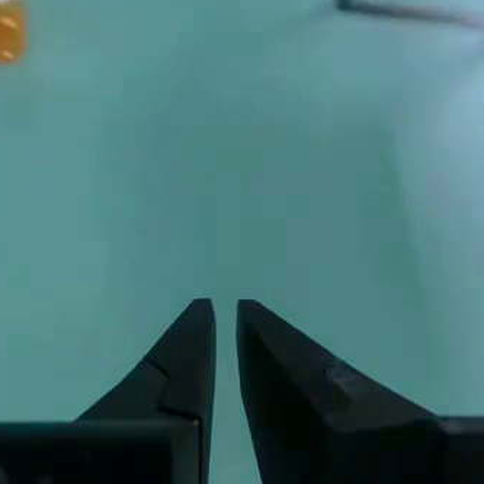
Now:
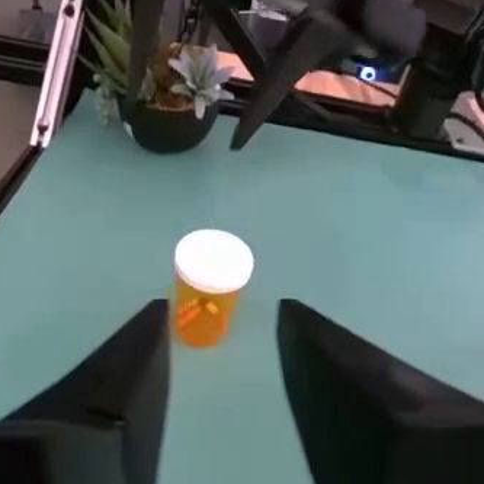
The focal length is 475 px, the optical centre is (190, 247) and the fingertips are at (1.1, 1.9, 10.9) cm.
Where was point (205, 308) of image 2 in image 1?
out of view
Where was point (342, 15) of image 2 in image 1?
out of view
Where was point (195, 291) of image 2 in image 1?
out of view
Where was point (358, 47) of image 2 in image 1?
out of view
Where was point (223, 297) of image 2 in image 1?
[12, 6]
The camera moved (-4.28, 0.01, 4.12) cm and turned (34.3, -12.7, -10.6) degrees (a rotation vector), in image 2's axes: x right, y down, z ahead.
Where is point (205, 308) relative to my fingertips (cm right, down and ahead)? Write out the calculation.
In image 1: out of view, so can't triangulate
Depth ≈ 27.8 cm
Right of the camera = (x − centre x) × depth / focal length = (205 − 190) × 27.8 / 475 = 0.9 cm
Down from the camera = (y − centre y) × depth / focal length = (308 − 247) × 27.8 / 475 = 3.6 cm
Offset = (right, down, depth) − fingertips = (0.9, 3.6, 27.8) − (1.1, 1.9, 10.9) = (-0.2, 1.7, 16.9) cm
Would closing now pinch that exact spot? no
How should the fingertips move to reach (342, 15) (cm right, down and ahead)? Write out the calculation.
In image 1: out of view, so can't triangulate
Depth ≈ 22.2 cm
Right of the camera ≈ 7.2 cm
Down from the camera ≈ -11.0 cm
Offset = (right, down, depth) − fingertips = (7.2, -11.0, 22.2) − (1.1, 1.9, 10.9) = (6.1, -12.9, 11.3) cm
Would closing now pinch that exact spot? no
